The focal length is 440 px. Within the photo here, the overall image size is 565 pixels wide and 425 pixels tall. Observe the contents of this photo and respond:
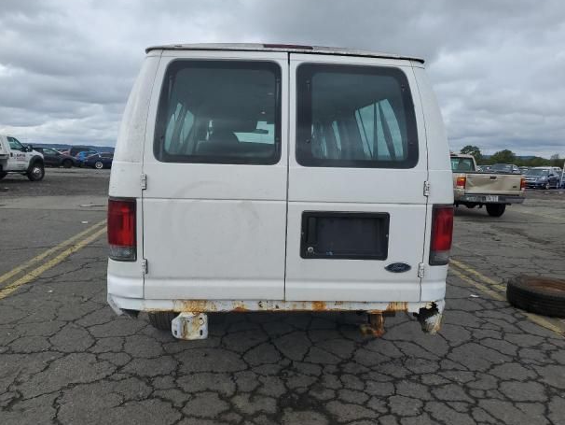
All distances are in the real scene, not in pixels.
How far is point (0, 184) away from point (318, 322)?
19.3m

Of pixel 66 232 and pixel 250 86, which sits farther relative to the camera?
pixel 66 232

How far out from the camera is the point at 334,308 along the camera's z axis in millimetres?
2899

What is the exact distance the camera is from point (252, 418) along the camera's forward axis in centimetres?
268

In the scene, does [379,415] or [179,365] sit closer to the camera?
[379,415]

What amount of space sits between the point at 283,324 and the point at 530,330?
2.35m

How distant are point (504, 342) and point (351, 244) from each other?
2.10 metres

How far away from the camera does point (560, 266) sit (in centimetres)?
690

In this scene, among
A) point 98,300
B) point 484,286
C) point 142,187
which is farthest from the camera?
point 484,286

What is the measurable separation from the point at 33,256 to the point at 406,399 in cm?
580

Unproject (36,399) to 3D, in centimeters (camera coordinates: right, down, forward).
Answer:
(-158, 120, 283)

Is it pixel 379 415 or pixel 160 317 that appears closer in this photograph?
pixel 379 415

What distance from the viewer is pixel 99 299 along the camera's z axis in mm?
4741

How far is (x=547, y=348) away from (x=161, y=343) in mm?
3293

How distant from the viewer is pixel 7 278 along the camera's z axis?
5394mm

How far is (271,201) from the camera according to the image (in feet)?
9.02

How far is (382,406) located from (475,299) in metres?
2.80

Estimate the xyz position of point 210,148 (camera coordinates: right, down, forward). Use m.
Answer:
(-0.45, -0.40, 2.76)

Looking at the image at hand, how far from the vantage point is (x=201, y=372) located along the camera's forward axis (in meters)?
3.24

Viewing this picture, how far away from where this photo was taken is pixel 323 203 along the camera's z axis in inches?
109

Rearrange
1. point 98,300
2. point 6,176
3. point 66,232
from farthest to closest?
point 6,176 > point 66,232 > point 98,300

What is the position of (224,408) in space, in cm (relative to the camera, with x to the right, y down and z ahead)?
(-37, 123, 278)

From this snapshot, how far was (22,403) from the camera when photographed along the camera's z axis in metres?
2.77
